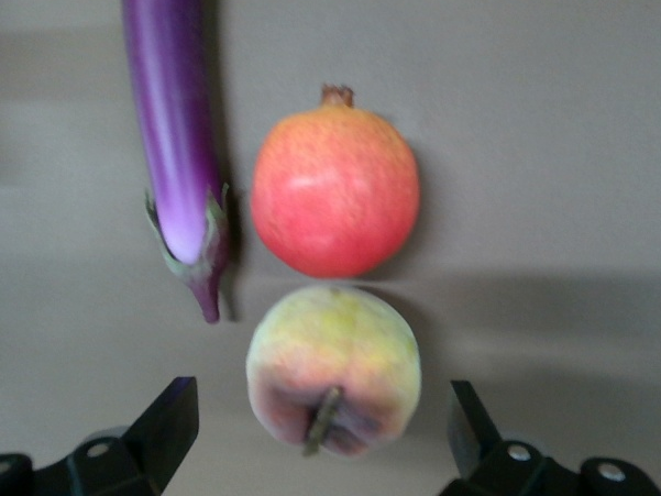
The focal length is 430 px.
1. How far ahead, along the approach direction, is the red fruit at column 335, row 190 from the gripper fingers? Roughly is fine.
15 mm more.
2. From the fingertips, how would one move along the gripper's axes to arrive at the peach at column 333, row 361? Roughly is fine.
Move 2 mm right, 7 mm up and 10 mm forward.
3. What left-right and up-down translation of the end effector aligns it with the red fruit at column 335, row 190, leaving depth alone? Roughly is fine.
Shift 3 mm right and 76 mm up.
